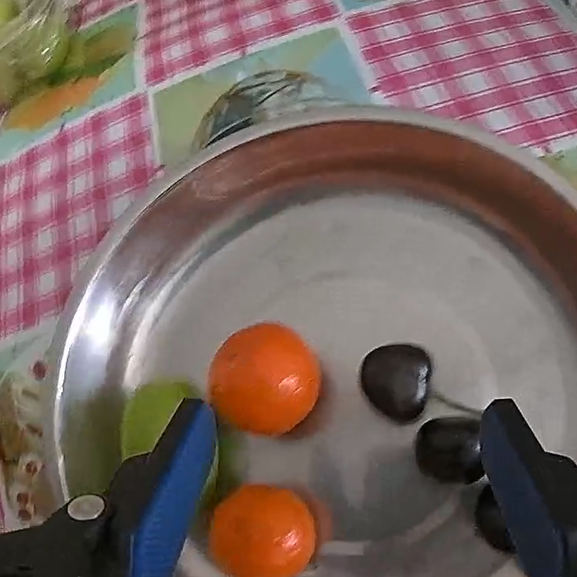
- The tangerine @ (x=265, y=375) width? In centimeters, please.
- 4.0 cm
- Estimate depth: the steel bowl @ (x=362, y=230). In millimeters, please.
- 218 mm
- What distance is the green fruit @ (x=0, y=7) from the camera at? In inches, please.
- 12.0 in
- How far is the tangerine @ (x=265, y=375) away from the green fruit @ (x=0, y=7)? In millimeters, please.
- 393 mm
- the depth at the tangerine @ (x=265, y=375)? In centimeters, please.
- 16.6 cm
